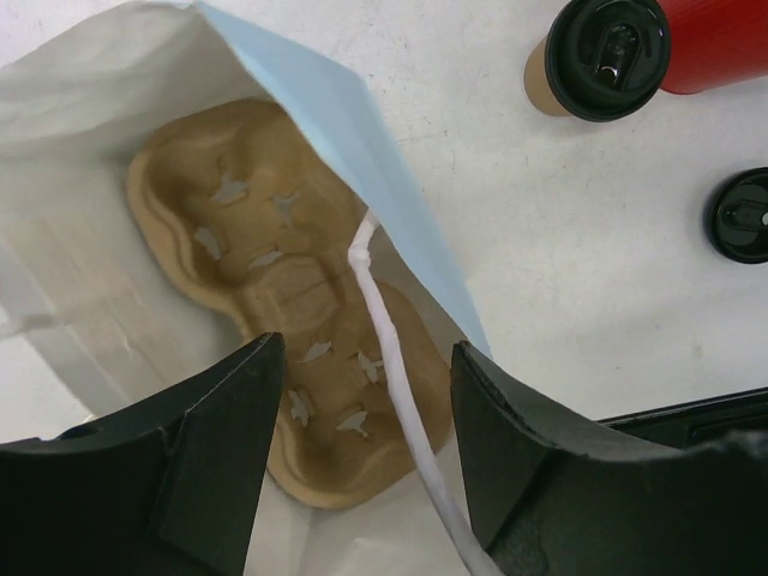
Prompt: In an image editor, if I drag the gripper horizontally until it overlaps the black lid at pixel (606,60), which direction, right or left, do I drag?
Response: Right.

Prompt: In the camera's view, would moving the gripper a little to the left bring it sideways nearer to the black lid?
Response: No.

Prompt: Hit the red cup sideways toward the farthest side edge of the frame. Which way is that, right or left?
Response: Left.

